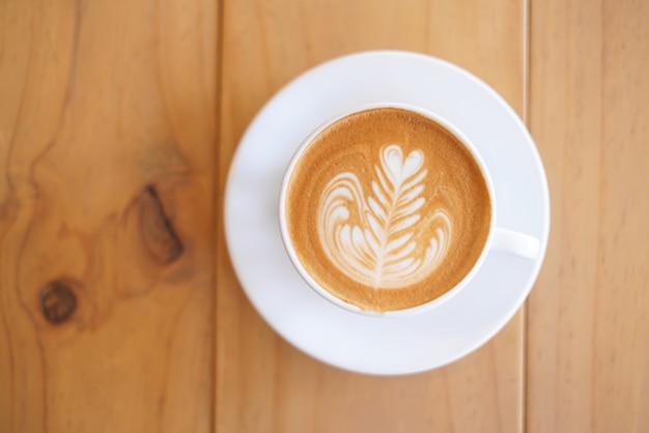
Let me check the distance from the white saucer at (343, 324) to the cup handle at (515, 243). Answer in centimetres. A rough figure will do. Say it as you would aloud.
Nine centimetres

Can you estimate how far the white ceramic cup at (490, 243) is from the coffee at (388, 209) in centimetres? A rough figure will do. Say it as you would aloud.
Five centimetres

Distance from the point at (208, 291) to the point at (17, 209) in centimetres? A rough figure will do. Say it as you would aloud.
Eleven centimetres

Estimate the camera's range to the coffee at (388, 209). Answer in centimetres. A rough figure will do. Say it as you would aloud.
Thirty-six centimetres

I want to know how far the white saucer at (343, 324) is from the camera. Answer in centimetres. A rough figure will do. Say it as you would aloud.
Thirty-eight centimetres

Does the white ceramic cup at (490, 243) fall at a range of less than 15 centimetres from the camera? Write 1 for yes and 0 for no.
0

